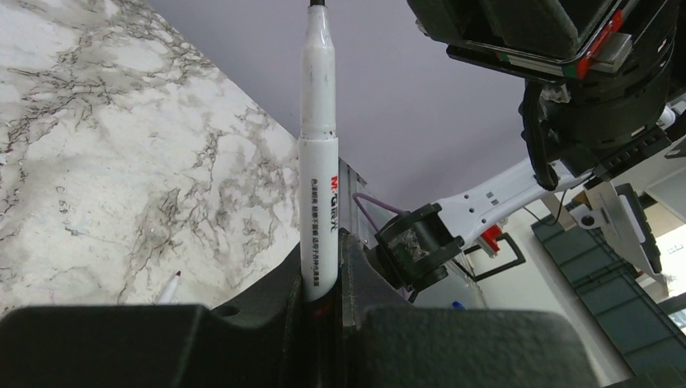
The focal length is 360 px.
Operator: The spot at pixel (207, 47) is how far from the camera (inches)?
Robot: Estimated at 23.1 inches.
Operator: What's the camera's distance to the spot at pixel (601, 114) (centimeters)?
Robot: Somewhere near 17.2 centimeters.
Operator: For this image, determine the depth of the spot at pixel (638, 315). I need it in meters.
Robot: That's 1.855 meters.
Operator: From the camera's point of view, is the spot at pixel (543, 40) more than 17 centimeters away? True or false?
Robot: false
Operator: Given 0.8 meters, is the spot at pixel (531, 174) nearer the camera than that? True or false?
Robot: true
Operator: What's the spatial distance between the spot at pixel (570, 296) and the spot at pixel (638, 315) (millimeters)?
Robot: Around 346 millimeters.
